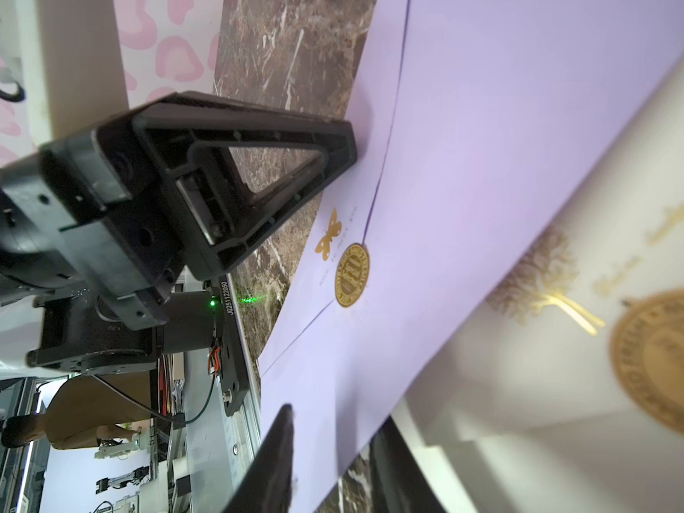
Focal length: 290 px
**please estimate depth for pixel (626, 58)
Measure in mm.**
56 millimetres

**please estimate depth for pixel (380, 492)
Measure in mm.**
79 millimetres

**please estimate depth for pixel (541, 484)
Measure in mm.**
74 millimetres

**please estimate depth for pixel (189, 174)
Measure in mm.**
99 millimetres

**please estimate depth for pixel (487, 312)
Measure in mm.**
84 millimetres

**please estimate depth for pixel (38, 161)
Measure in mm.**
71 millimetres

